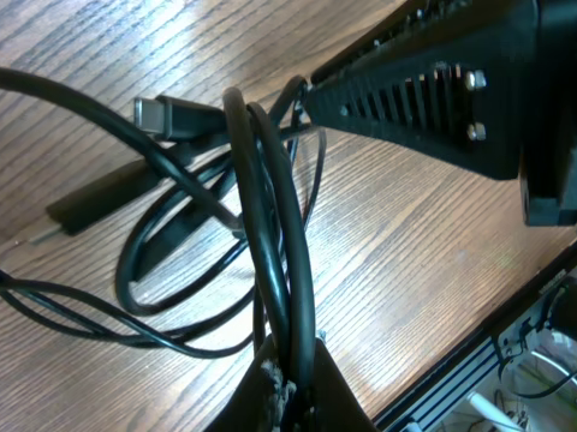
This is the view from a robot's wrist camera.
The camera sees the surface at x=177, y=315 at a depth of 30 cm.
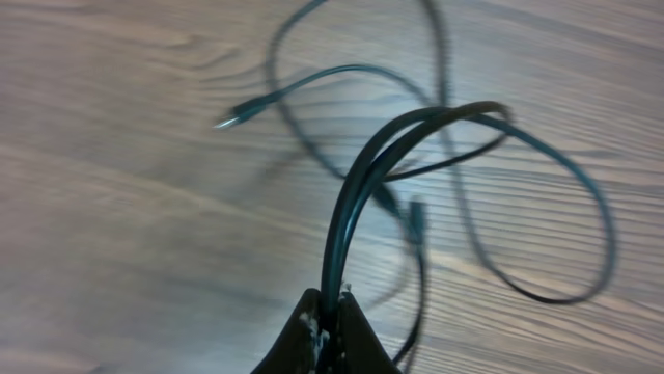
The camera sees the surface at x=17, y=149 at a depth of 27 cm.
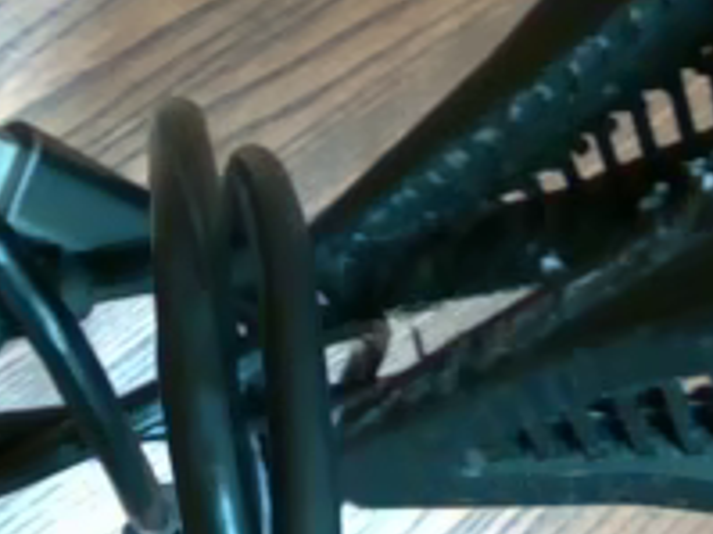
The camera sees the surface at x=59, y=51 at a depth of 27 cm.
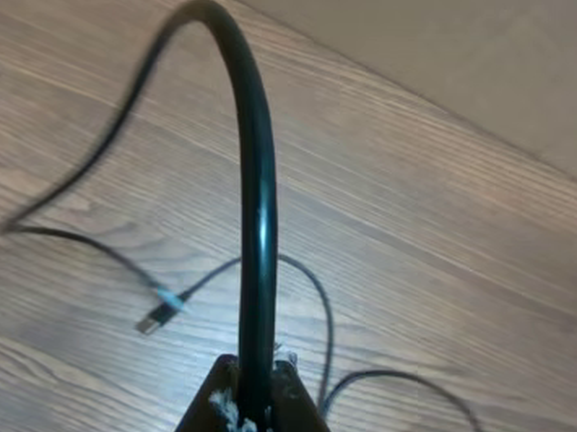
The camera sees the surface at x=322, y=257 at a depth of 49 cm.
